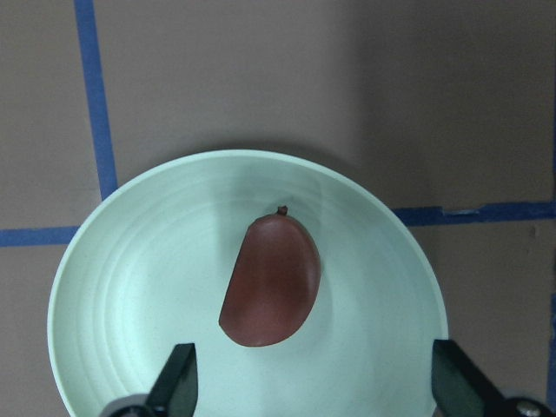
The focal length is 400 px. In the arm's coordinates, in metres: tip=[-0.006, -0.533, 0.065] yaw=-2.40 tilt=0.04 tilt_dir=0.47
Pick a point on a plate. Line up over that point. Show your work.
Plate: at (143, 274)
Spot straight below the gripper: (308, 305)
Gap right in the image ≈ -0.089 m
Gap up in the image ≈ 0.018 m
Image right, in the arm's axes = (cos(yaw), sin(yaw)) = (cos(-2.40), sin(-2.40)) = (-0.737, -0.675)
Image up, in the arm's axes = (-sin(yaw), cos(yaw)) = (0.675, -0.737)
Move = gap right · image right + gap up · image up = -0.089 · (-0.737, -0.675) + 0.018 · (0.675, -0.737) = (0.078, 0.047) m
Target = tip + move = (-0.006, -0.533) + (0.078, 0.047) = (0.072, -0.486) m
Length of the move = √(0.078² + 0.047²) = 0.091 m
Lined up before the move (within 0.02 m)? 0.091 ≥ 0.02, so no
